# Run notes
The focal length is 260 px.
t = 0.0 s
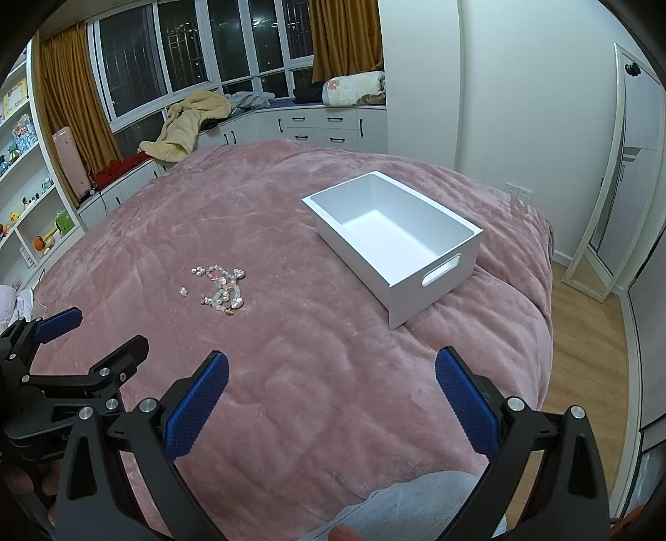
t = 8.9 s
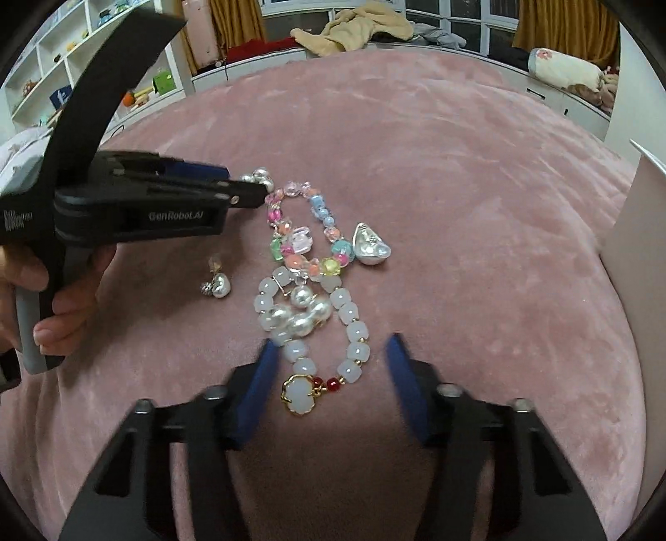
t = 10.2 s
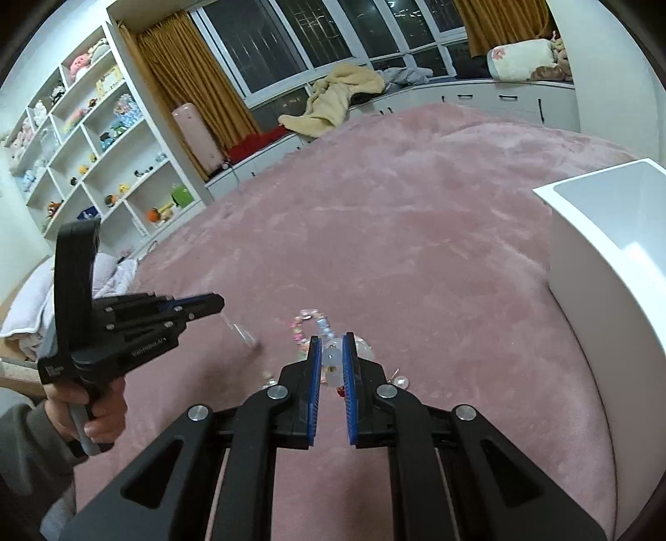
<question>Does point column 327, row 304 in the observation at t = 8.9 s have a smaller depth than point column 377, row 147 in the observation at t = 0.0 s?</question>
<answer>yes</answer>
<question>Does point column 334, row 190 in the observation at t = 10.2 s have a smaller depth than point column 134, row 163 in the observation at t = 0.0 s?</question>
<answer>yes</answer>
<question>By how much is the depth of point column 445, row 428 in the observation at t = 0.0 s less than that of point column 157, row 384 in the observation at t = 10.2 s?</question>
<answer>6.5 centimeters</answer>
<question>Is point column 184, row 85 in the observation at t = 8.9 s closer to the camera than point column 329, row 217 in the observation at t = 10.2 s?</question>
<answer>no</answer>
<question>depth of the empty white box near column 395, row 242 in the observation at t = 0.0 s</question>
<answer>50.4 centimeters</answer>
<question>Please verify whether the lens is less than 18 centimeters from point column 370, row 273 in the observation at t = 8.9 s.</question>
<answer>yes</answer>
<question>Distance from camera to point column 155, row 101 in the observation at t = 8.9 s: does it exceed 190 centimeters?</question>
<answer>no</answer>
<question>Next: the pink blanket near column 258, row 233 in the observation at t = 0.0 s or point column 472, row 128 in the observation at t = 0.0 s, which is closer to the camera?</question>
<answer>the pink blanket near column 258, row 233 in the observation at t = 0.0 s</answer>
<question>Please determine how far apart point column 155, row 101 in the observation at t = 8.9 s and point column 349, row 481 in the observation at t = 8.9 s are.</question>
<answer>141.5 centimeters</answer>
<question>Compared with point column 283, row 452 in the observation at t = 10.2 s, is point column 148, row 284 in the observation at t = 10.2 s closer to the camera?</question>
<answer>no</answer>
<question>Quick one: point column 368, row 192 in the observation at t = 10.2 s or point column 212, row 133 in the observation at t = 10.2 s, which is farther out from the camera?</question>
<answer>point column 212, row 133 in the observation at t = 10.2 s</answer>
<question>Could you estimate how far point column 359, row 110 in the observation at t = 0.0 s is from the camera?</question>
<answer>147.0 centimeters</answer>
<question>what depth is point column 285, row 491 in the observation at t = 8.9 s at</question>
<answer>7.1 centimeters</answer>
